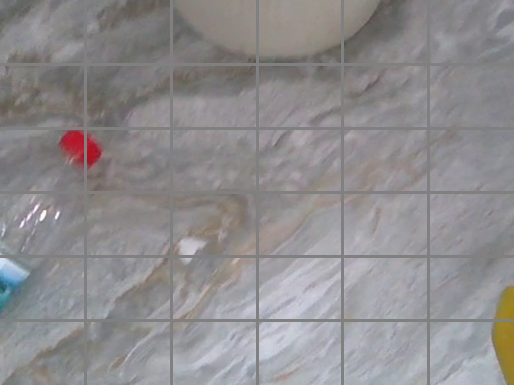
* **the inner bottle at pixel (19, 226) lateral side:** Left
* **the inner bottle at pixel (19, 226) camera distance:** 40.9 cm
